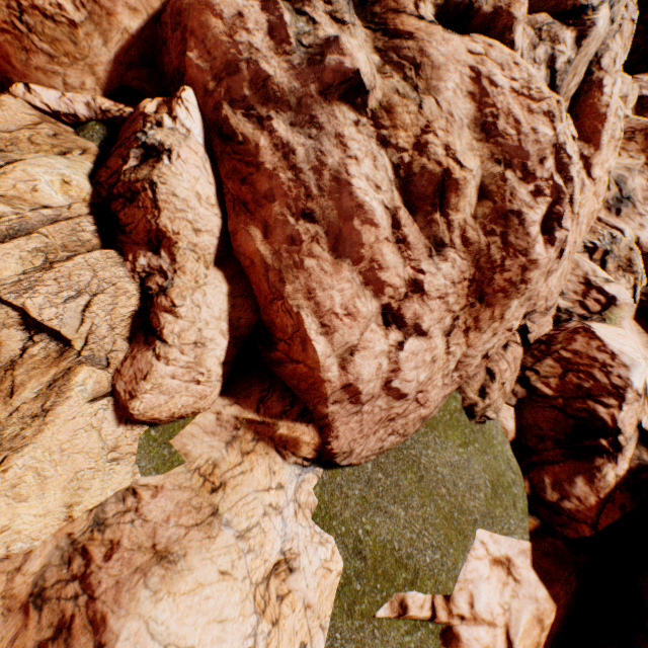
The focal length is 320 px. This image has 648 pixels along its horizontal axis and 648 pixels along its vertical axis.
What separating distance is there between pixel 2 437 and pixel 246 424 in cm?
334

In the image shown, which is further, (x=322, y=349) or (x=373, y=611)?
(x=373, y=611)

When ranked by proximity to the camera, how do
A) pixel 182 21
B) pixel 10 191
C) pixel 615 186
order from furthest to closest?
pixel 615 186 → pixel 182 21 → pixel 10 191

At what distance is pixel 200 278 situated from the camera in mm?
5539

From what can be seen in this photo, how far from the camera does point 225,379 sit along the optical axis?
231 inches

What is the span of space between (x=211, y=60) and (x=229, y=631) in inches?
327

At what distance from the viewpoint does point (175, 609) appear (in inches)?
154

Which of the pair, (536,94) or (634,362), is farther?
(634,362)

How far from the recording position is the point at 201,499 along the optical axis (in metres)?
5.15

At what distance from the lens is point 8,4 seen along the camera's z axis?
16.4 feet

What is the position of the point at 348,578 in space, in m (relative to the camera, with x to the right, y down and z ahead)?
(0.46, 4.68, 5.96)

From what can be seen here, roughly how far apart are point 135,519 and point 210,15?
7879mm

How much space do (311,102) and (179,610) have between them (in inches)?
288

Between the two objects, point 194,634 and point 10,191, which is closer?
point 194,634

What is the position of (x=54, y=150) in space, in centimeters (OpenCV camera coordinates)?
(-449, -289, 539)

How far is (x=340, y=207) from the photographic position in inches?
203

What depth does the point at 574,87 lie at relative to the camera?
8.60 m

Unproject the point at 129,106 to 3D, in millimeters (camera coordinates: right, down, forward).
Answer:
(-3501, -3901, 5820)

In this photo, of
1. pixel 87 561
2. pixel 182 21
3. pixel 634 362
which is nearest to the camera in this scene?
pixel 87 561

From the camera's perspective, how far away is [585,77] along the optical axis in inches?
340

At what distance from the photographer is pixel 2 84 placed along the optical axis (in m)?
5.54

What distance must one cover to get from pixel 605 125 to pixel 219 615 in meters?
13.9

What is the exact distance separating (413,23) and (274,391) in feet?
22.9
